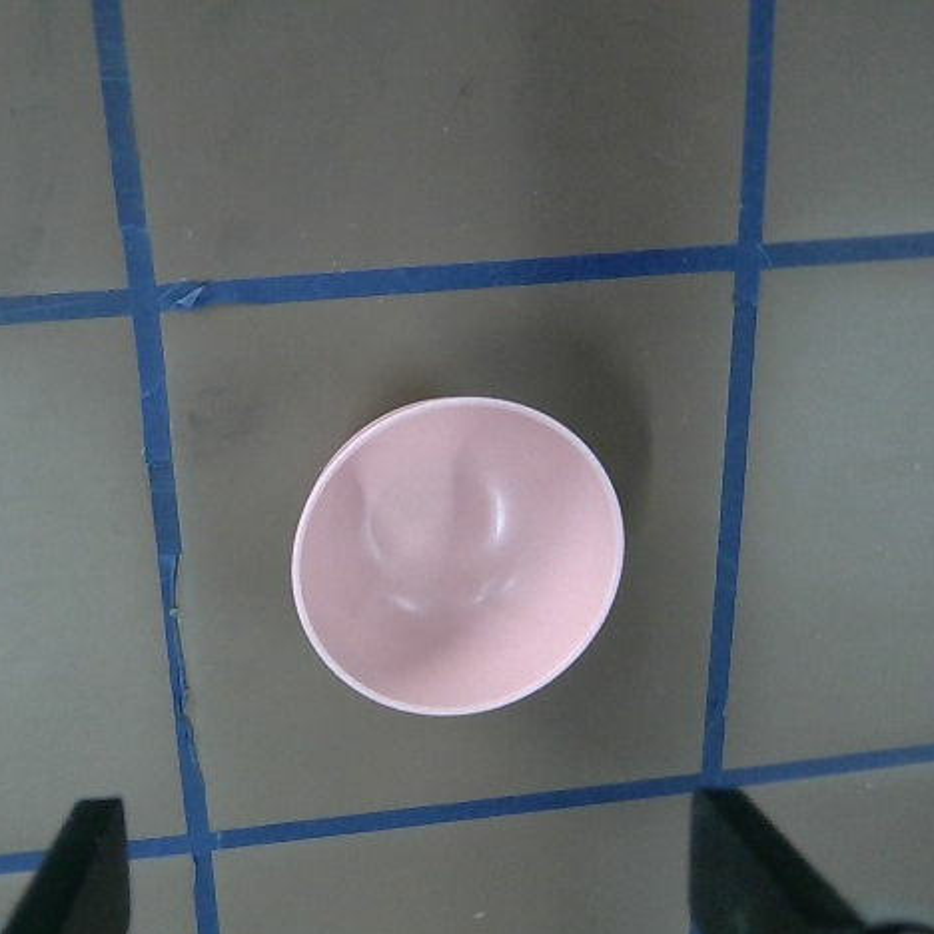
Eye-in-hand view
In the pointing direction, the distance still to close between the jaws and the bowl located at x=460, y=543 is 22 cm.
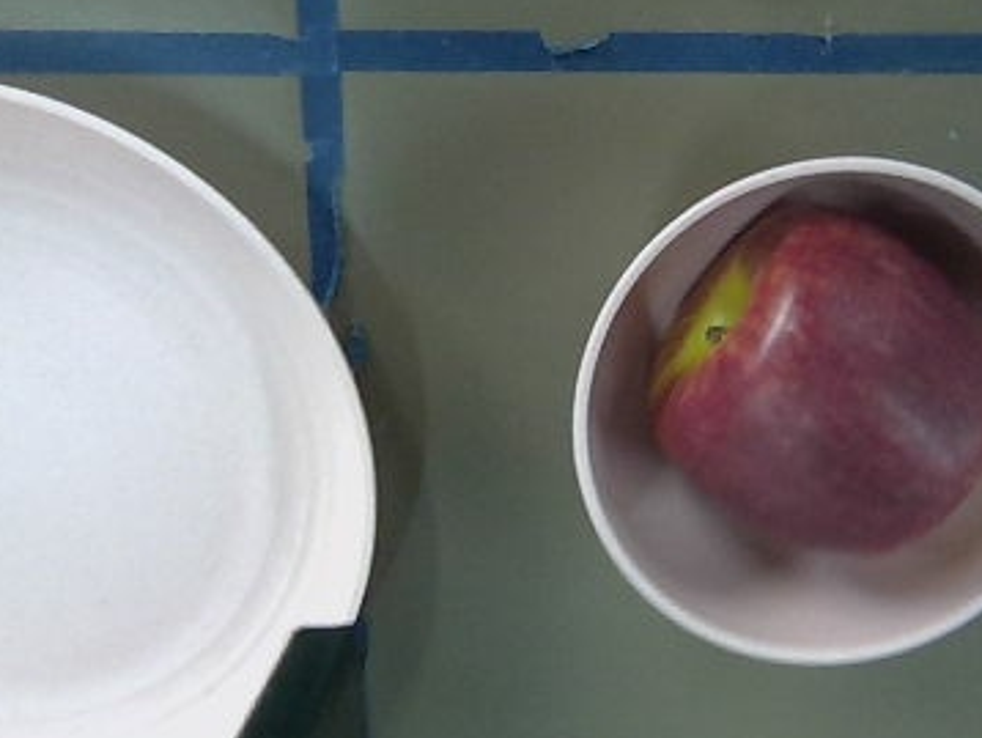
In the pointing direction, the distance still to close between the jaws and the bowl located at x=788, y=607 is 15 cm.
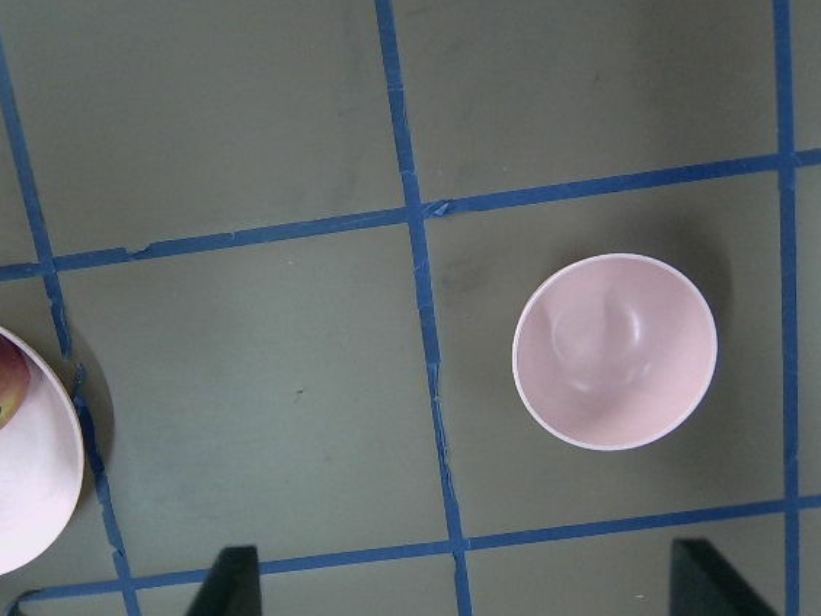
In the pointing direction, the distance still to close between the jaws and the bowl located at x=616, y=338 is 29 cm.
